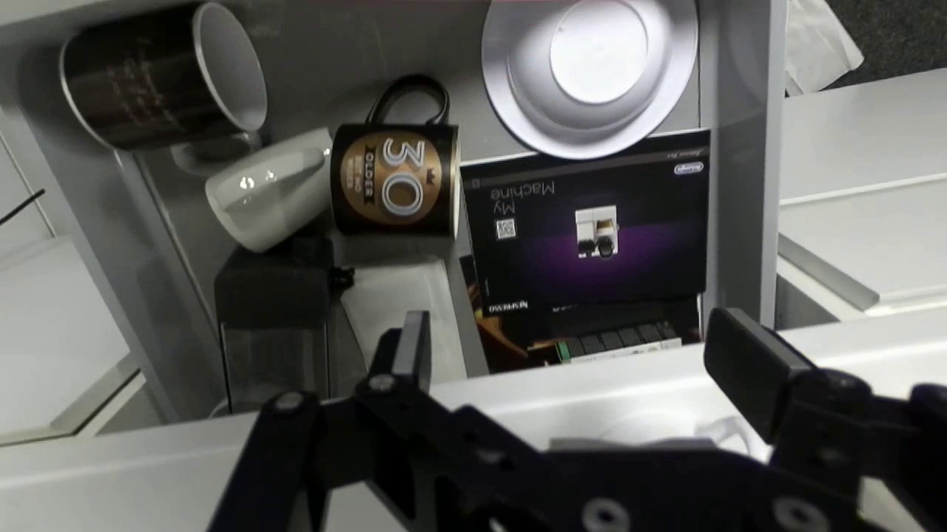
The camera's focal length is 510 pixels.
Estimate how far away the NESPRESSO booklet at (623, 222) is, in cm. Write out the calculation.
Physical span ≈ 20.8 cm
Endpoints: (471, 242), (707, 211)
Span in pixels = √((707 − 471)² + (242 − 211)²) = 238 px
Distance from the camera = focal length × physical span / span in pixels = 510 × 20.8 / 238 = 44.6 cm
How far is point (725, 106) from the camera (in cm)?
40.0
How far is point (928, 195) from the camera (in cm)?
46.1
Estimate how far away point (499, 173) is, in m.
0.44
